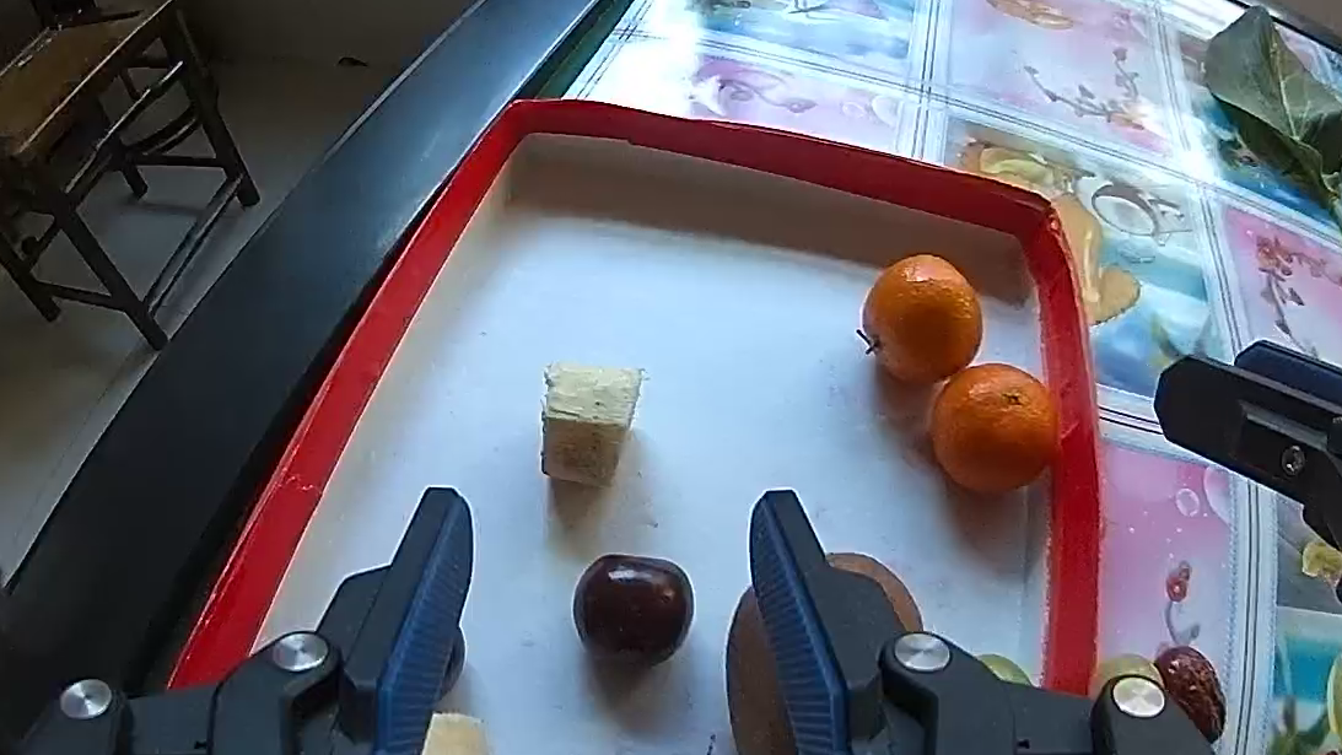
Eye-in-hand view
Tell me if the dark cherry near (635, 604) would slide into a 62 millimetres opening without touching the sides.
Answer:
yes
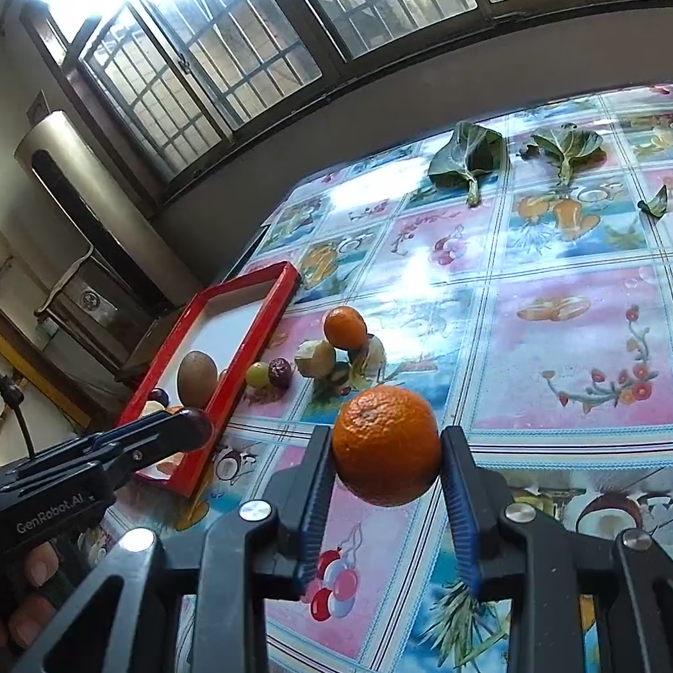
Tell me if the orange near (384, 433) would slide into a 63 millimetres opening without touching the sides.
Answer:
yes
